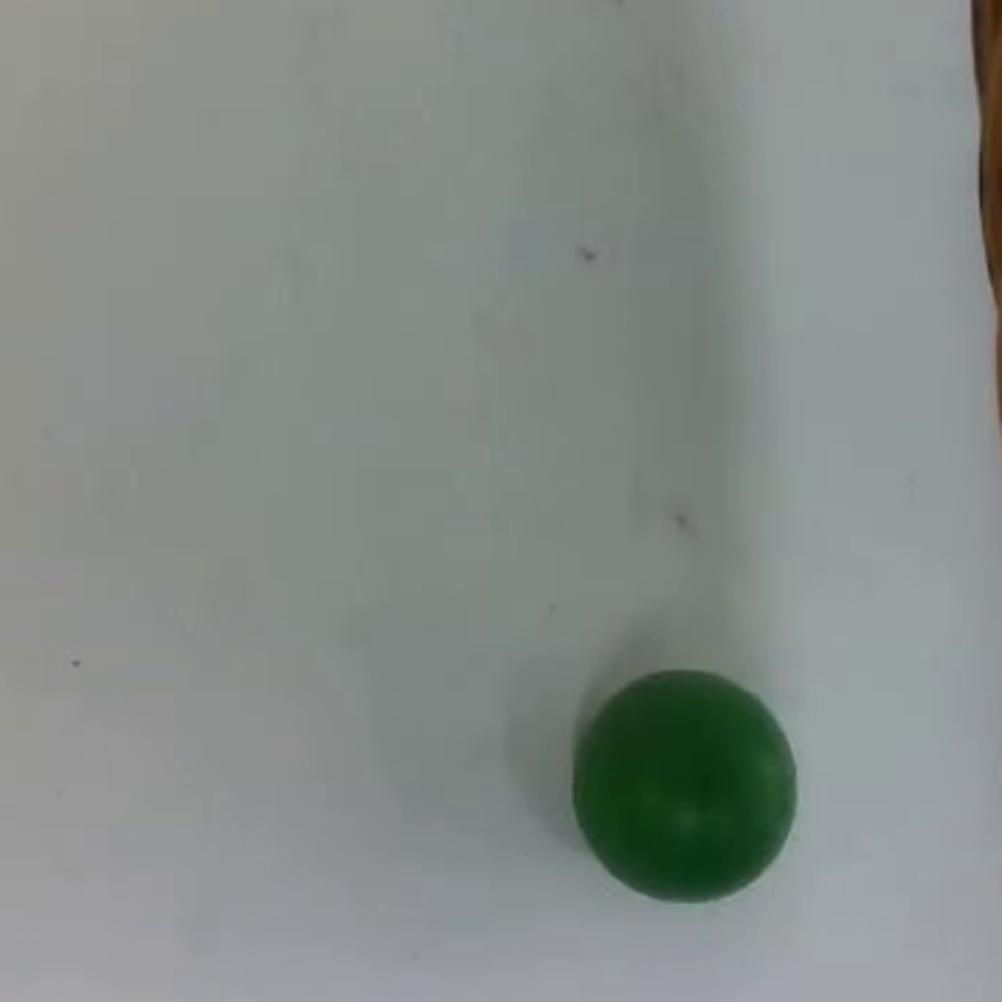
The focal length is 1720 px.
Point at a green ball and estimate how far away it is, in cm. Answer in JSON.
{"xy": [685, 781], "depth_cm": 32.2}
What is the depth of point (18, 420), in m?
0.308
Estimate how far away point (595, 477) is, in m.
0.356
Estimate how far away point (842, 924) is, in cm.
36.7
